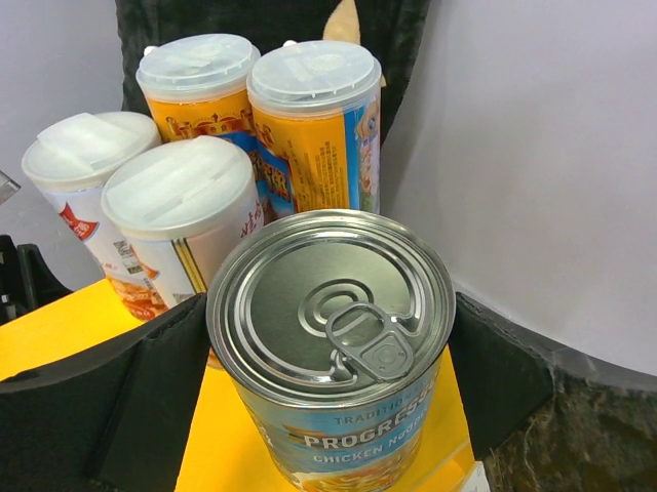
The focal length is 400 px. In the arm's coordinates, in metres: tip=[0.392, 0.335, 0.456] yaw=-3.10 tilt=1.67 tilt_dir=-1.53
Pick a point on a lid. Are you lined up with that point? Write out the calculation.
Lid: at (359, 320)
Going straight down, the gripper lands at: (330, 300)
Error right in the image ≈ 0.010 m
Error up in the image ≈ -0.024 m
Image right, in the arm's axes = (cos(yaw), sin(yaw)) = (cos(-3.10), sin(-3.10)) = (-0.999, -0.042)
Image up, in the arm's axes = (-sin(yaw), cos(yaw)) = (0.042, -0.999)
Move = error right * image right + error up * image up = 0.010 * (-0.999, -0.042) + (-0.024) * (0.042, -0.999) = (-0.011, 0.024) m
Goal = tip + move = (0.392, 0.335) + (-0.011, 0.024) = (0.381, 0.359) m
Distance to move = sqrt((-0.011)^2 + 0.024^2) = 0.026 m
Lined up (within 0.02 m)? 0.026 >= 0.02, so no
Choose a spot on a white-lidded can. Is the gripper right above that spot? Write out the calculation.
White-lidded can: at (74, 156)
Going straight down, the gripper lands at: (330, 300)
Error right in the image ≈ -0.125 m
Error up in the image ≈ 0.078 m
Image right, in the arm's axes = (cos(yaw), sin(yaw)) = (cos(-3.10), sin(-3.10)) = (-0.999, -0.042)
Image up, in the arm's axes = (-sin(yaw), cos(yaw)) = (0.042, -0.999)
Move = error right * image right + error up * image up = -0.125 * (-0.999, -0.042) + 0.078 * (0.042, -0.999) = (0.128, -0.073) m
Goal = tip + move = (0.392, 0.335) + (0.128, -0.073) = (0.520, 0.262) m
Distance to move = sqrt(0.128^2 + (-0.073)^2) = 0.147 m
Lined up (within 0.02 m)? 0.147 >= 0.02, so no
